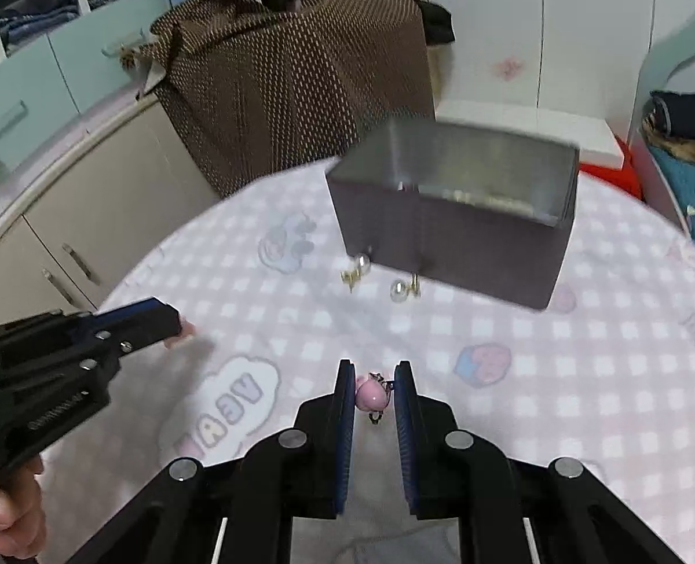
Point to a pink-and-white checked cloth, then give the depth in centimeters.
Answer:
[634,358], 15.3 centimeters

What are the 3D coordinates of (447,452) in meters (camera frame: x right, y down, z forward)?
(0.022, 0.039, 0.073)

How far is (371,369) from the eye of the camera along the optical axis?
7.50 inches

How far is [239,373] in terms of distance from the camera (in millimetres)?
207

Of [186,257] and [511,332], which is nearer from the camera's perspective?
[511,332]

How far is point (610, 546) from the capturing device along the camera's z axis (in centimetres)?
4.1

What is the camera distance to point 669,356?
0.14 metres

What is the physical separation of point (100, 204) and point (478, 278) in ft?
2.52

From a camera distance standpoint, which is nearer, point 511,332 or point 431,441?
point 431,441

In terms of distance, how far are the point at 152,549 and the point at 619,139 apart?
1497 millimetres

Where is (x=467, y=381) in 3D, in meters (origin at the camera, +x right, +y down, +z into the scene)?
(0.062, 0.052, 0.174)

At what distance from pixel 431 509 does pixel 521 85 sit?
1352 millimetres

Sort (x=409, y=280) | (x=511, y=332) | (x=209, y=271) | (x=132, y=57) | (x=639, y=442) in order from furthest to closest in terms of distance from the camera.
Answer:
(x=132, y=57) → (x=209, y=271) → (x=409, y=280) → (x=511, y=332) → (x=639, y=442)

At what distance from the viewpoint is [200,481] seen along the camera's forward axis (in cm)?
6.5

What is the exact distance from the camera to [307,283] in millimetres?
246

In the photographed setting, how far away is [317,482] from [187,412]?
0.528 ft

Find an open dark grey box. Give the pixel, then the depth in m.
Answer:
(454, 231), 0.183 m

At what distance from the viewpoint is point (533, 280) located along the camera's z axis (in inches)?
6.98

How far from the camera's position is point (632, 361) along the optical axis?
0.15m
